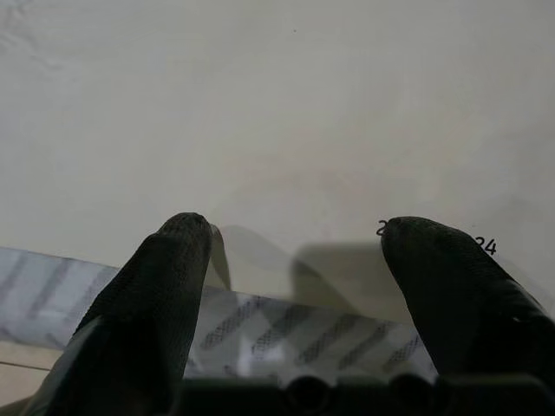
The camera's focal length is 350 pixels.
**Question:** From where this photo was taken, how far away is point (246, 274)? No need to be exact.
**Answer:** 12cm

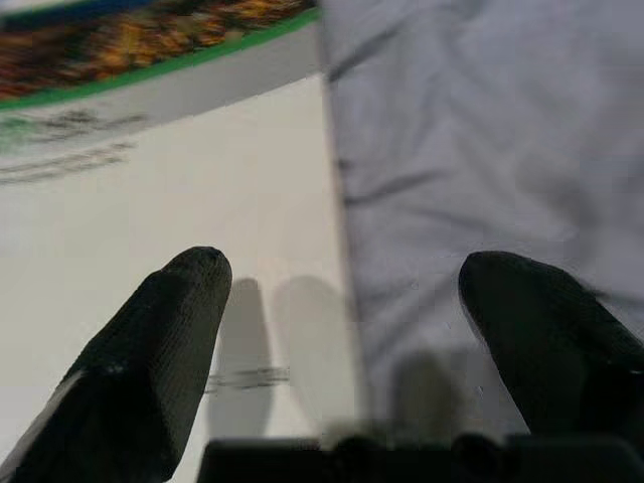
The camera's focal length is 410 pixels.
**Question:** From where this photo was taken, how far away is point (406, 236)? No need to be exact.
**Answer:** 13cm

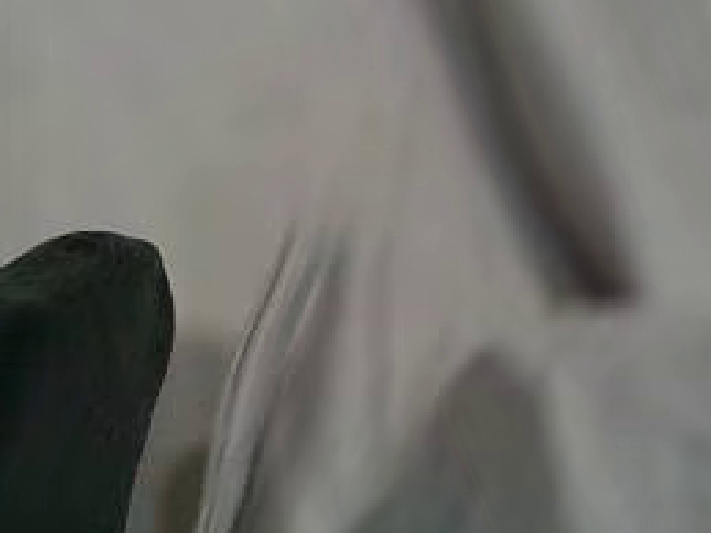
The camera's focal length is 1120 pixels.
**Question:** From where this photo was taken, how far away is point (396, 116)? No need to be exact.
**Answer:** 19cm

